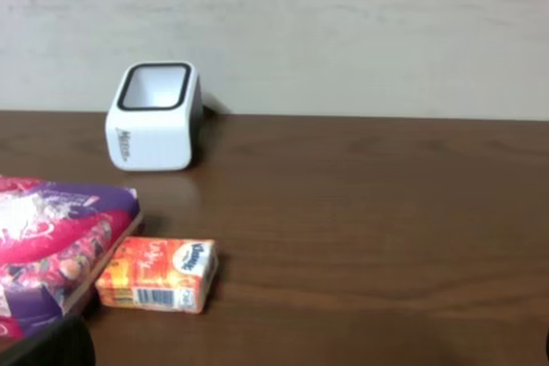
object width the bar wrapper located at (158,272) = 5 cm.
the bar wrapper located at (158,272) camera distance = 31 cm.
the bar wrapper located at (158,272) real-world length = 7 cm.
